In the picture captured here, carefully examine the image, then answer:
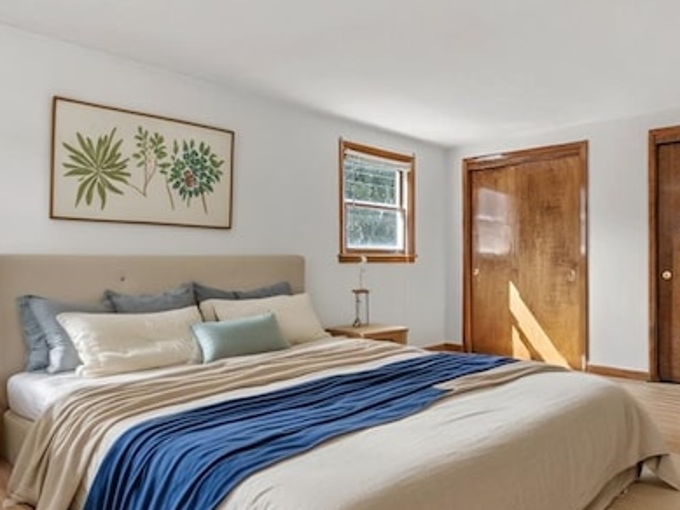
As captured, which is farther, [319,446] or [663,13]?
[663,13]

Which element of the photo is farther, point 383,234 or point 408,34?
point 383,234

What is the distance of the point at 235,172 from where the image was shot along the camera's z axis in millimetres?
4188

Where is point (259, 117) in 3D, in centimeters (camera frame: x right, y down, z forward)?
(-62, -107, 435)

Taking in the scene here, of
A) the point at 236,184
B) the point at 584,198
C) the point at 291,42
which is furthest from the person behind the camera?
the point at 584,198

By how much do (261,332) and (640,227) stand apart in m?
3.44

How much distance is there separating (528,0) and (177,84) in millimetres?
2386

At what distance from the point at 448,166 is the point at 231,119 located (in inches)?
111

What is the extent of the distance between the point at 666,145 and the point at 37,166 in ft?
15.5

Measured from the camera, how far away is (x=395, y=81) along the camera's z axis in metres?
3.84

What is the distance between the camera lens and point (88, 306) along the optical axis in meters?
3.23

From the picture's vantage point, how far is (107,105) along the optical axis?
3535 millimetres

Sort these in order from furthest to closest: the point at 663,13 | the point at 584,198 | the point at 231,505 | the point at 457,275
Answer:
the point at 457,275 → the point at 584,198 → the point at 663,13 → the point at 231,505

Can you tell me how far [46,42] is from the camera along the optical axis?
10.8ft

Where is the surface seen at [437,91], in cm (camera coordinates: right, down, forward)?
(74, -122, 406)

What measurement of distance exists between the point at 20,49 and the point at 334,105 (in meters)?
2.16

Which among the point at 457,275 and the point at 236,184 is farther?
the point at 457,275

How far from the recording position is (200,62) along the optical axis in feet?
11.9

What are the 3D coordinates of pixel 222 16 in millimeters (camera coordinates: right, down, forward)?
(-601, -1244, 2920)

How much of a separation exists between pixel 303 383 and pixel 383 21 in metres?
1.91

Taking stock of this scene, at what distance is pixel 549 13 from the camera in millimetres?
2742

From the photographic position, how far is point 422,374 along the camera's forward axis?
2.70 m

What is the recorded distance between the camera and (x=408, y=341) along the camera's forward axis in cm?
558
